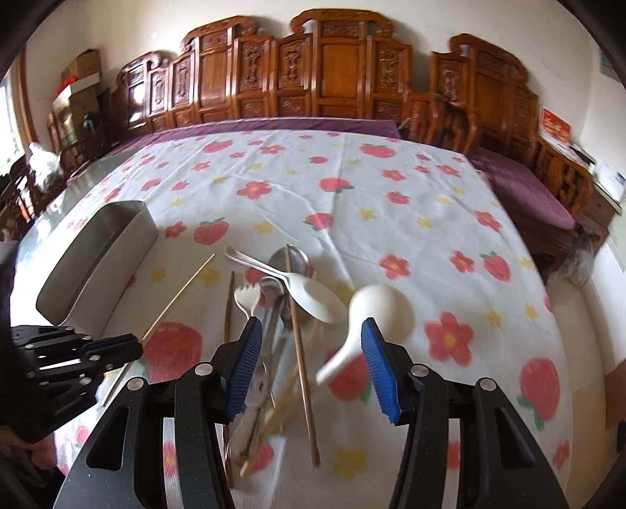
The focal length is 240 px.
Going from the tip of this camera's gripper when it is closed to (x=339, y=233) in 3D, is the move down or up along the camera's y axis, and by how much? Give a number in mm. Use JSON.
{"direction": "up", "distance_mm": 73}

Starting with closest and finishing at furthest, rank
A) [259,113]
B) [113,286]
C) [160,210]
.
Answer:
[113,286] → [160,210] → [259,113]

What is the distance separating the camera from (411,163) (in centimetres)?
43.4

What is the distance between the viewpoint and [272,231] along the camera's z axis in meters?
0.291

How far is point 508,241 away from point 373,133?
74.7 centimetres

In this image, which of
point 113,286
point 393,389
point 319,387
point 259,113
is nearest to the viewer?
point 393,389

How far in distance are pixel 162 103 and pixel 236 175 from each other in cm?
140.0

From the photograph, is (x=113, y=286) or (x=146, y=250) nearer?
(x=113, y=286)

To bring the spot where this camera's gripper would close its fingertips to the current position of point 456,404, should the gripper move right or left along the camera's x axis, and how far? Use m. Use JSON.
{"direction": "right", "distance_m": 0.049}

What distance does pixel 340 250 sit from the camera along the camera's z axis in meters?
0.269

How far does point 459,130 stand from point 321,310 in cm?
82.4

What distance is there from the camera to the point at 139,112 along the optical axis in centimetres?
113.0

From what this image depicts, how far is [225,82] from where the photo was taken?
996 mm

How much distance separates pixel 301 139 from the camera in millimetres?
511

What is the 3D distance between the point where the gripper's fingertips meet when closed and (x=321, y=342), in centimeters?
7.5

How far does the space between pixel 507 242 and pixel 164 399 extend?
1.389 feet

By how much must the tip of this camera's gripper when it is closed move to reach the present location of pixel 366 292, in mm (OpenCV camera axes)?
(41, -14, 55)

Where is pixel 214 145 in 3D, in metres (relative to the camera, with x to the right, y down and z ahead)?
(-0.249, -0.304, 0.525)

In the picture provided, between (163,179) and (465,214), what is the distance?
57.5cm

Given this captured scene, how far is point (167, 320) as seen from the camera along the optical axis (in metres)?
0.208

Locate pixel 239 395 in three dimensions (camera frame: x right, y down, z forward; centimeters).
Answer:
(-2.5, 4.6, 7.3)

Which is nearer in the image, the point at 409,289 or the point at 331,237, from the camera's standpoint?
the point at 409,289

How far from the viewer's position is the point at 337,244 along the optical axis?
27.6cm

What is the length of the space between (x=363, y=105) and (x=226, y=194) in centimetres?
99.5

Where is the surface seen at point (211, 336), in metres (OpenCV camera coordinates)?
(-0.092, 0.066, 0.200)

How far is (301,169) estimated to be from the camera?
0.403 meters
